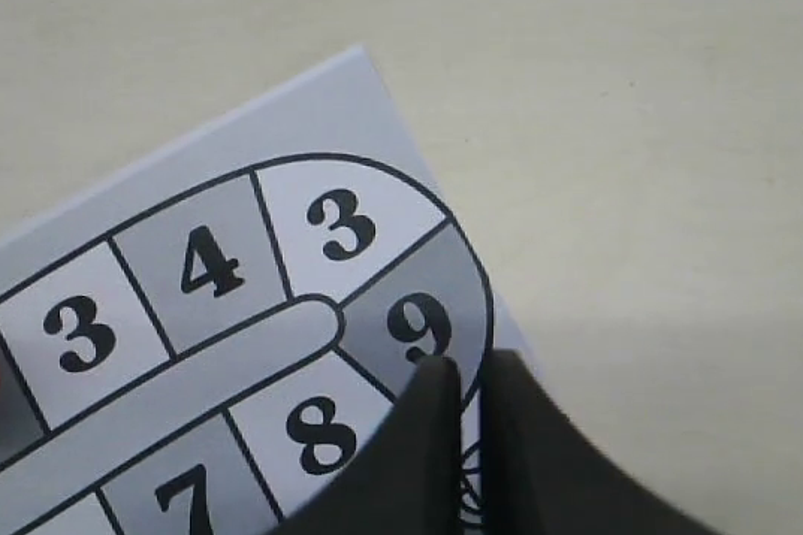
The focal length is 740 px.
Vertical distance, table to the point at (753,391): 0 mm
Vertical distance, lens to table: 242 mm
